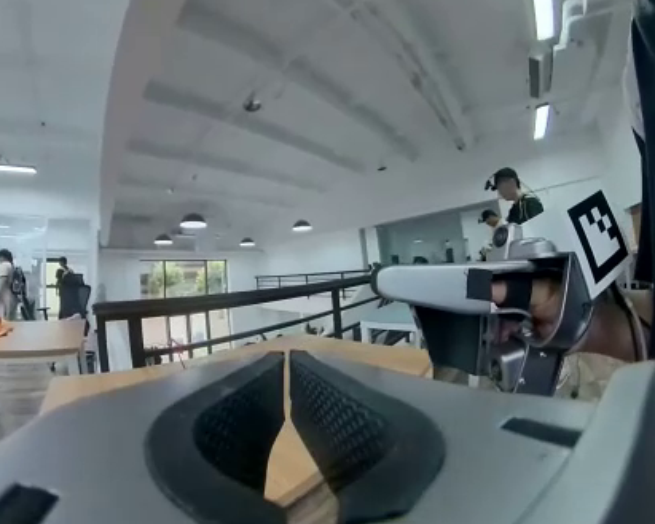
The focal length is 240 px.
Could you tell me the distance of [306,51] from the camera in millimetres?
2413

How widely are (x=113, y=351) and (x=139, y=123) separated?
3914 millimetres

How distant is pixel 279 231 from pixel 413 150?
16.888 feet

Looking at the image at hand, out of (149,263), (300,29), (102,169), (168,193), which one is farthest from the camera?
(149,263)

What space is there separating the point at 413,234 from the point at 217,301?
22.580 ft

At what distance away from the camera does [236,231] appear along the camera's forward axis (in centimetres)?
804.5

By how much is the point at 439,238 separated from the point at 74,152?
9594mm

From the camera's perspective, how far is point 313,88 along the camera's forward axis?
300.4 cm

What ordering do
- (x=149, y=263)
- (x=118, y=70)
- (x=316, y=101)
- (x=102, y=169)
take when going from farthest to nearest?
(x=149, y=263) > (x=316, y=101) > (x=102, y=169) > (x=118, y=70)

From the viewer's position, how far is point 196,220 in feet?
14.56

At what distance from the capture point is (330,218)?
765.6cm

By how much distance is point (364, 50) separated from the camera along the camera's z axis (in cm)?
248.2

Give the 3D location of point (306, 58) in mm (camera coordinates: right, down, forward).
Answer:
(-185, -2725, 2535)

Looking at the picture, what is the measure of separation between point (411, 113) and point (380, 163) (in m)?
2.47

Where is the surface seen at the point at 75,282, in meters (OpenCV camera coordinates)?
(-3.469, 0.438, 2.300)

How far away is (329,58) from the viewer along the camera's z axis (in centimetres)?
257.8

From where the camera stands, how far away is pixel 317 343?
4.387 feet

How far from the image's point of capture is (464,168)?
18.184ft

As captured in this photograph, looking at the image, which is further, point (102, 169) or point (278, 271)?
point (278, 271)

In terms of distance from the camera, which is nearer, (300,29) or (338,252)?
(300,29)

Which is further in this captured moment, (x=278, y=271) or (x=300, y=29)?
(x=278, y=271)

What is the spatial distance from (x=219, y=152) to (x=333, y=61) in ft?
10.87

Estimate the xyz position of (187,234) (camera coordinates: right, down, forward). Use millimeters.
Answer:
(-4602, -809, 7028)
